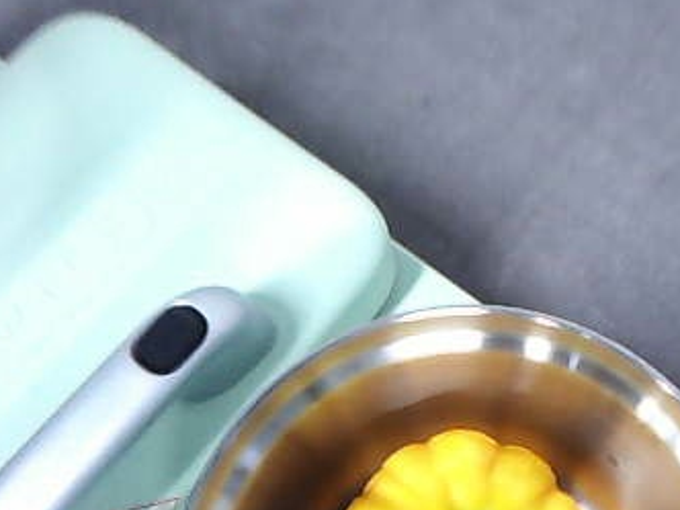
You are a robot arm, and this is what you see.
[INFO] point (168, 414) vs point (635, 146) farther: Point (635, 146).
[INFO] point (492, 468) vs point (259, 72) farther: Point (259, 72).
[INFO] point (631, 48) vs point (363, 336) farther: Point (631, 48).
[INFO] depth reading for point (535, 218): 42.4cm.
